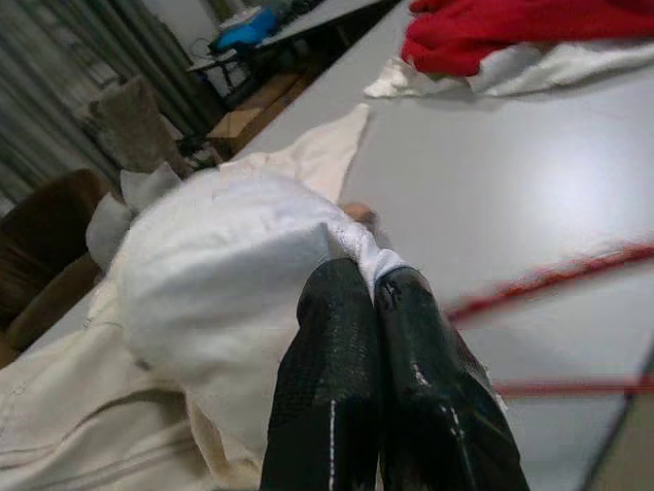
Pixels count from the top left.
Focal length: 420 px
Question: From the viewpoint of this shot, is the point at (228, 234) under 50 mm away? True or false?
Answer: False.

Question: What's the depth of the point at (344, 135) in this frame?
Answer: Around 595 mm.

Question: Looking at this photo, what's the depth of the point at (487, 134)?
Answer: Around 430 mm.

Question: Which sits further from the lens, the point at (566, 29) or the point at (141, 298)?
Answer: The point at (566, 29).

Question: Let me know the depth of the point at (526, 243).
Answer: Around 308 mm.

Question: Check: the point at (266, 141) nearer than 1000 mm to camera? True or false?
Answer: True.

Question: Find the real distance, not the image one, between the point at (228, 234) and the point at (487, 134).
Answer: Around 382 mm.

